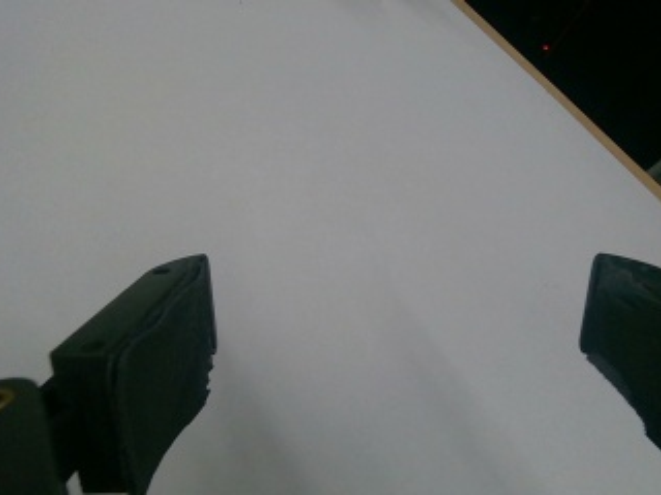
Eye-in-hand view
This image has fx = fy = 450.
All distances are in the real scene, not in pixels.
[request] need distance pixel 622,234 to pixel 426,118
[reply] approximately 16.2 cm
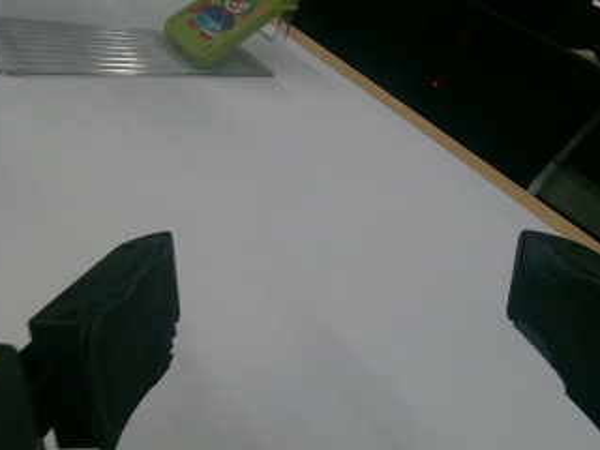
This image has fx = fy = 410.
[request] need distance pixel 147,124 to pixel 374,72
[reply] approximately 146.7 cm
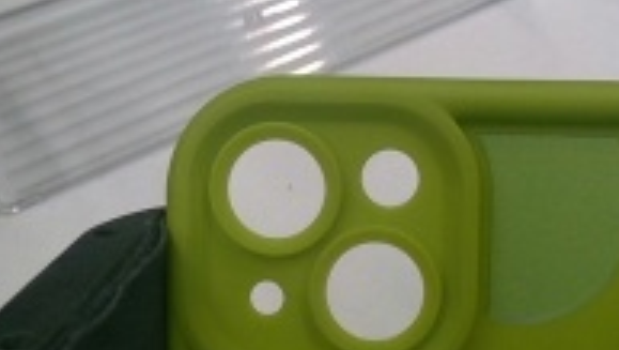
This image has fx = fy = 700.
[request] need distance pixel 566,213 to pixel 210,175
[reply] approximately 4.3 cm
